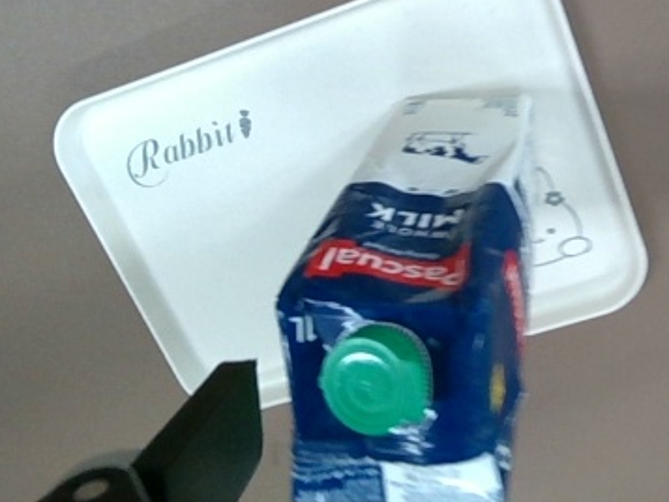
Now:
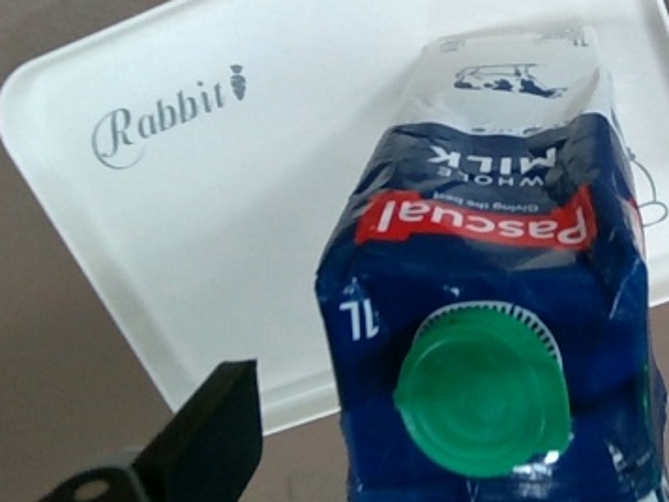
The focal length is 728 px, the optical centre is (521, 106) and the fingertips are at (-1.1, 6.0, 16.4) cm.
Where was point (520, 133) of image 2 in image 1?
[442, 194]
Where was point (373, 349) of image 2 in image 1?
[310, 349]
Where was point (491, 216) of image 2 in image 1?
[402, 261]
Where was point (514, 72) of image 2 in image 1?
[451, 139]
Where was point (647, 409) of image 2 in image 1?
[490, 399]
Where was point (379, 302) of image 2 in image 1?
[316, 318]
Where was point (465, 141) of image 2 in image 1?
[400, 198]
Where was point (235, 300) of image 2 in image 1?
[236, 297]
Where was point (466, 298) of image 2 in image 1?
[371, 319]
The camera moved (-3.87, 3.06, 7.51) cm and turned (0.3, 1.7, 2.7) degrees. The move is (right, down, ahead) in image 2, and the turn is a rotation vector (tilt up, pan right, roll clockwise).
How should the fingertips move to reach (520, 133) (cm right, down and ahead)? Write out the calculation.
Match in image 1: (442, 194)
Lens distortion: small
Corrected for the turn = (442, 194) rotated by (-0.3, -1.7, -2.7) degrees = (424, 202)
Parallax in x = 424 - 520 = -96 px
Pixels from centre = 424 - 521 = -97 px
Depth = (focal length * move right - pixels from centre * move ahead) / parallax = (728 * (-3.87) - (-97) * 7.51) / (-96) = (-2817.36 - (-728.47)) / (-96) = -2088.89 / (-96) = 21.8 cm
Right of the camera = (x - centre x) * depth / focal length = (520 - 521) * 21.8 / 728 = 0.0 cm
Down from the camera = (y - centre y) * depth / focal length = (133 - 106) * 21.8 / 728 = 0.8 cm
From the fingertips = (right, down, depth) - fingertips = (0.0, 0.8, 21.8) - (-1.1, 6.0, 16.4) = (1.1, -5.2, 5.4) cm
Is that point where the fingertips would close? no
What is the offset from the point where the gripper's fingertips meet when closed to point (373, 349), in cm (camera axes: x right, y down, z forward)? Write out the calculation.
Match in image 1: (310, 349)
Lens distortion: small
Corrected for the turn = (310, 349) rotated by (-0.3, -1.7, -2.7) degrees = (298, 366)
Parallax in x = 298 - 373 = -75 px
Pixels from centre = 298 - 521 = -223 px
Depth = (focal length * move right - pixels from centre * move ahead) / parallax = (728 * (-3.87) - (-223) * 7.51) / (-75) = (-2817.36 - (-1674.73)) / (-75) = -1142.63 / (-75) = 15.2 cm
Right of the camera = (x - centre x) * depth / focal length = (373 - 521) * 15.2 / 728 = -3.1 cm
Down from the camera = (y - centre y) * depth / focal length = (349 - 106) * 15.2 / 728 = 5.1 cm
From the fingertips = (right, down, depth) - fingertips = (-3.1, 5.1, 15.2) - (-1.1, 6.0, 16.4) = (-2.0, -0.9, -1.2) cm
Is that point where the fingertips would close? maybe
